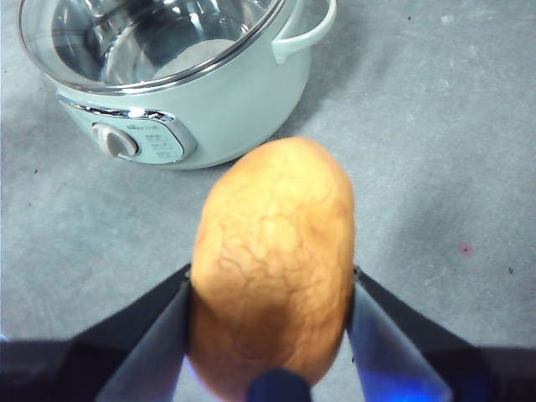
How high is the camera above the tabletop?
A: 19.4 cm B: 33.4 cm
B
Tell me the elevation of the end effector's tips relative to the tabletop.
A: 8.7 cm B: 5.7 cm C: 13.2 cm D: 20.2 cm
D
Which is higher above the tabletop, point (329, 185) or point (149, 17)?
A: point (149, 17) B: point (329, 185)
B
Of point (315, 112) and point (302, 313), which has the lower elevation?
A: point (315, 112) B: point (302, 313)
A
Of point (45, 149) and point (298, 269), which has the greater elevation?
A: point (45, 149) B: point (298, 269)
B
